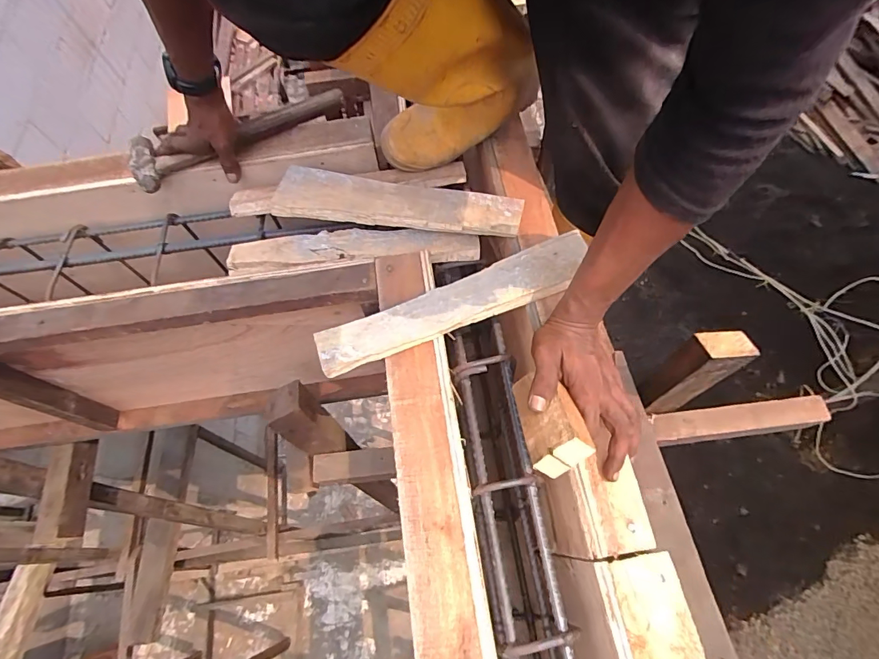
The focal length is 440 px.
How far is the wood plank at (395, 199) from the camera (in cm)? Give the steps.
Edges: (275, 189), (522, 213)
Real size across the line of sight ≈ 34.1 cm
Size in the image = sqrt((522 - 275)^2 + (213 - 189)^2) = 248 px
Distance = focal length * real size / size in the image = 440 * 34.1 / 248 = 60.5 cm
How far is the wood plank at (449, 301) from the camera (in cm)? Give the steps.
Edges: (318, 357), (587, 249)
Real size across the line of sight ≈ 34.6 cm
Size in the image = sqrt((587 - 318)^2 + (357 - 249)^2) = 290 px
Distance = focal length * real size / size in the image = 440 * 34.6 / 290 = 52.5 cm
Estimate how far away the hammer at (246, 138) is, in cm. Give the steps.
Edges: (135, 180), (339, 90)
Real size across the line of sight ≈ 33.3 cm
Size in the image = sqrt((339 - 135)^2 + (180 - 90)^2) = 223 px
Distance = focal length * real size / size in the image = 440 * 33.3 / 223 = 65.7 cm
